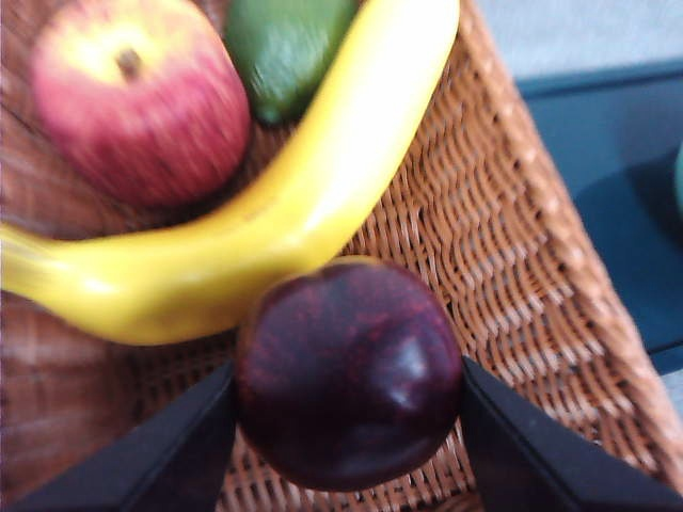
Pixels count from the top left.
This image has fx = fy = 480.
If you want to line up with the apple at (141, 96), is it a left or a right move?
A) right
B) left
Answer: B)
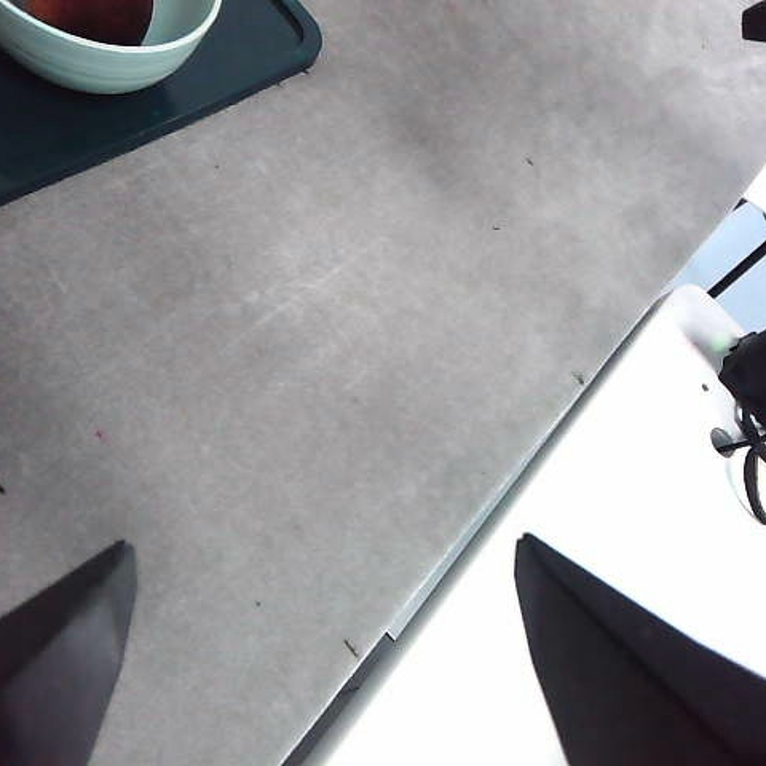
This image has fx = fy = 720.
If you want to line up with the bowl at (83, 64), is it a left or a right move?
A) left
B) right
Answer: A)
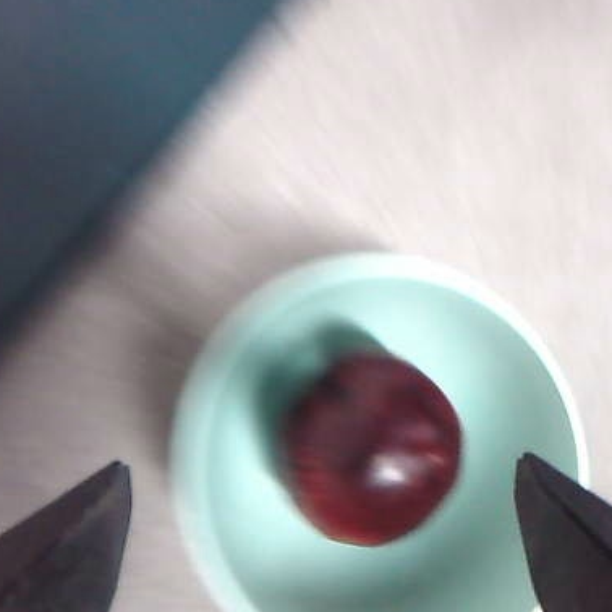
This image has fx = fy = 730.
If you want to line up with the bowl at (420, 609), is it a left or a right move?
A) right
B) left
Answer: A)
